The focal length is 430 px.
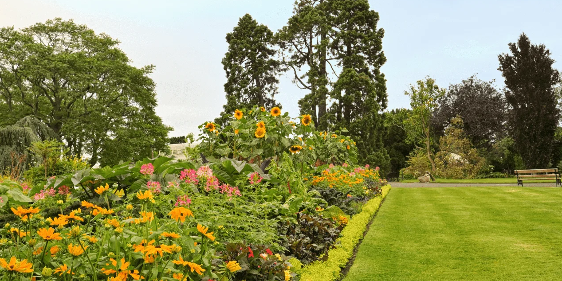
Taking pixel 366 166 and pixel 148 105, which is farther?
pixel 148 105

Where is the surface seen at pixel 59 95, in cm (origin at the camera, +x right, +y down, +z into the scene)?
(-1221, -246, 2307)

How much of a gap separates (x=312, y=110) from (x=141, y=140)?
10229 millimetres

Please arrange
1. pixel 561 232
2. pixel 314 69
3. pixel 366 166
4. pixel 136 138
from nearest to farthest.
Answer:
pixel 561 232, pixel 366 166, pixel 314 69, pixel 136 138

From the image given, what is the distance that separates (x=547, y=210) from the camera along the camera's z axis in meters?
7.69

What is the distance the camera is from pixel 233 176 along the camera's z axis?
493 centimetres

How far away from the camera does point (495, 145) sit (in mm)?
26396

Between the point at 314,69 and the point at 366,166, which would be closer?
the point at 366,166

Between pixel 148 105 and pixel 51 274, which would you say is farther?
pixel 148 105

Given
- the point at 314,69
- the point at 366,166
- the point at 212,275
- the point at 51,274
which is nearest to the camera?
the point at 51,274

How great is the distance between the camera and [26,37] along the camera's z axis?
22679mm

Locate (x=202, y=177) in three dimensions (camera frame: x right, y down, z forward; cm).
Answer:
(-73, 35, 393)

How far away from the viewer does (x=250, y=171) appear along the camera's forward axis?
16.4 feet

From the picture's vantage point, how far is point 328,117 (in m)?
17.7

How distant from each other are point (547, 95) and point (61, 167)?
1970 centimetres

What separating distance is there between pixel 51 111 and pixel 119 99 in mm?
3776

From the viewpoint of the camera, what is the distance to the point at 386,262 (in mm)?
4470

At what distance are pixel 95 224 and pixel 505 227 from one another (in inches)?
227

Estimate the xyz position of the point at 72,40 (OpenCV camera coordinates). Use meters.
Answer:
(-11.94, -5.74, 24.18)

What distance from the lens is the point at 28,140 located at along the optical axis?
55.9 ft

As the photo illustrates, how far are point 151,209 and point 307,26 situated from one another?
56.1 ft

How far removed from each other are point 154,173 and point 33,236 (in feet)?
6.86

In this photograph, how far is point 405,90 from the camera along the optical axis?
2636cm
